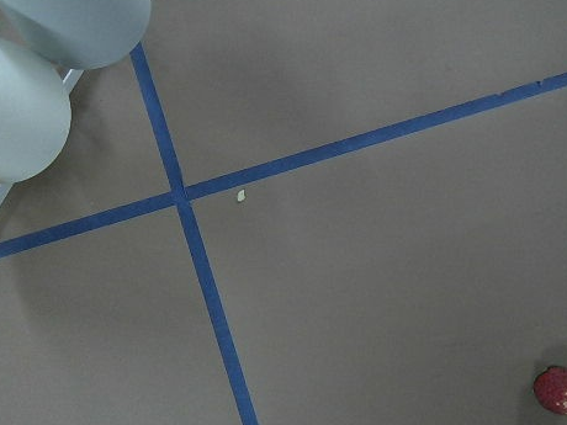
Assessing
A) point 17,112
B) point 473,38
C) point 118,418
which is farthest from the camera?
point 473,38

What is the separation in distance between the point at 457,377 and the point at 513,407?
0.044m

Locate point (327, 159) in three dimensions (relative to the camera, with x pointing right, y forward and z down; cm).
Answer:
(3.1, 39.9, -3.7)

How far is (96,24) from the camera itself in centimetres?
29.0

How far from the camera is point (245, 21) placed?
0.406 metres

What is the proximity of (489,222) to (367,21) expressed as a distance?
166mm

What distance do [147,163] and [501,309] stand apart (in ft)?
0.867

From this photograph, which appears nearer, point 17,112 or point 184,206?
point 17,112

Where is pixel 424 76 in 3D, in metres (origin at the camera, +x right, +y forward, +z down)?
(0.100, 0.405, -0.096)

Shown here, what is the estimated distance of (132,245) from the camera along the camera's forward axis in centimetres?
39.1

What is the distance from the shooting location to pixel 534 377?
0.389 metres

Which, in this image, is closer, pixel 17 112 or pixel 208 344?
pixel 17 112

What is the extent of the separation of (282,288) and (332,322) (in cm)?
4.1

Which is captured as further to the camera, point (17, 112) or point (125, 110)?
point (125, 110)

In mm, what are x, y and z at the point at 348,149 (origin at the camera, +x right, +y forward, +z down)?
(45, 402, -44)

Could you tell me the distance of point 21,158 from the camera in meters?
0.290

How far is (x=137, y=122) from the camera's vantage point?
0.398 meters

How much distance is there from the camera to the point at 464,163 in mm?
400

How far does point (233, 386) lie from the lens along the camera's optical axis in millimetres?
385

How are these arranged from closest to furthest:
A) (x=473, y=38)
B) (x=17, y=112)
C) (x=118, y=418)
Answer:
(x=17, y=112) < (x=118, y=418) < (x=473, y=38)

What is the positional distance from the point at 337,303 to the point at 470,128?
15.5 centimetres

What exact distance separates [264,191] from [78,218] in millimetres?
126

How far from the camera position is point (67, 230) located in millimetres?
391
